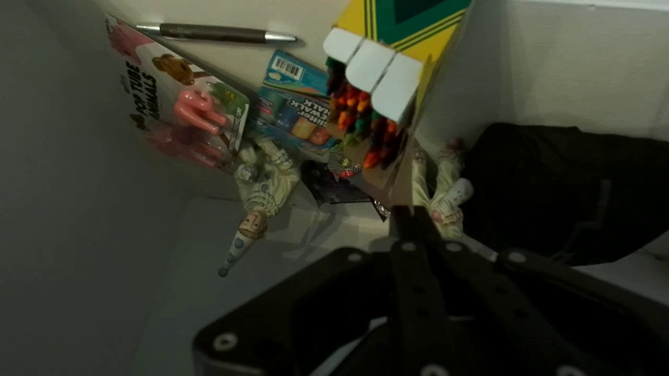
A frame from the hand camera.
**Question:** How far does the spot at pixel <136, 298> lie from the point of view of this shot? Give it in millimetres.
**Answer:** Around 556 mm.

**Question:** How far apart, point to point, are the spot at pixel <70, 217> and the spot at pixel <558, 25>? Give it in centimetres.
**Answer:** Around 48.4 cm.

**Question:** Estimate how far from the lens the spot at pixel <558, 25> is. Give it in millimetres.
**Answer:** Around 269 mm.

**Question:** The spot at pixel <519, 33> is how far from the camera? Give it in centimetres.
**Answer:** Around 27.9 cm.

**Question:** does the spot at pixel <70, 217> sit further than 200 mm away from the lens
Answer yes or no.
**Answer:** Yes.

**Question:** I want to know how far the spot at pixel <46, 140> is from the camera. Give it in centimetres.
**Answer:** Around 36.3 cm.

